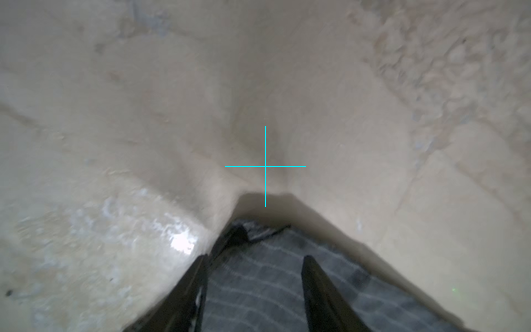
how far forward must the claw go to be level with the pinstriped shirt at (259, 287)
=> 1 centimetre
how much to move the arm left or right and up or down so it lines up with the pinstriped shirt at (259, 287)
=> 0 centimetres right, then 3 centimetres down
